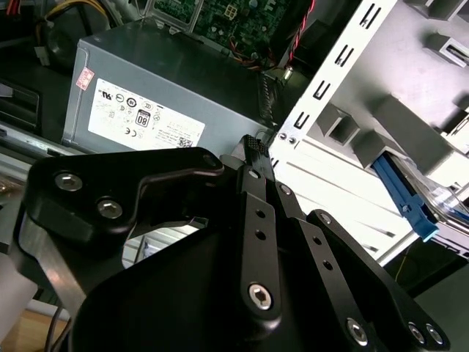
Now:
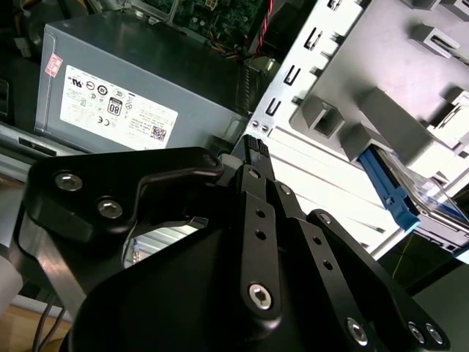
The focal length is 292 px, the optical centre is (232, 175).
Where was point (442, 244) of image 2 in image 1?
[459, 251]
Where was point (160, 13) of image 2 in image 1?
[180, 23]
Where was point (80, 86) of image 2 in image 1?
[109, 98]
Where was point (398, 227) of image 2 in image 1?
[409, 232]
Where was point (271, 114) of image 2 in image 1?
[299, 127]
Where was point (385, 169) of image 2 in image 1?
[400, 175]
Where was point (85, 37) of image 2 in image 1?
[116, 51]
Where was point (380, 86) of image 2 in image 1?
[394, 94]
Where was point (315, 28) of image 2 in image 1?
[346, 45]
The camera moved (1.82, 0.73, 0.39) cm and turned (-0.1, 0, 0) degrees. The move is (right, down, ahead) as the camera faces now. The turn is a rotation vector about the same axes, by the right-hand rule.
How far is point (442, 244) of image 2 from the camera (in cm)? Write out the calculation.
In image 1: (459, 251)
Lens distortion: small
Without the rotation = (459, 251) rotated by (0.1, 0, 0) degrees = (459, 250)
Parallax in x = 459 - 442 = 17 px
Pixels from centre = 459 - 232 = 227 px
Depth = (focal length * move right - pixels from centre * move ahead) / parallax = (292 * 1.82 - 227 * 0.39) / 17 = (531.44 - 88.53) / 17 = 442.91 / 17 = 26.1 cm
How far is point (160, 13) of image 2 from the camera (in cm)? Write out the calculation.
In image 1: (180, 23)
Lens distortion: small
Without the rotation = (180, 23) rotated by (0.1, 0, 0) degrees = (180, 22)
Parallax in x = 180 - 160 = 20 px
Pixels from centre = 180 - 232 = -52 px
Depth = (focal length * move right - pixels from centre * move ahead) / parallax = (292 * 1.82 - (-52) * 0.39) / 20 = (531.44 - (-20.28)) / 20 = 551.72 / 20 = 27.6 cm
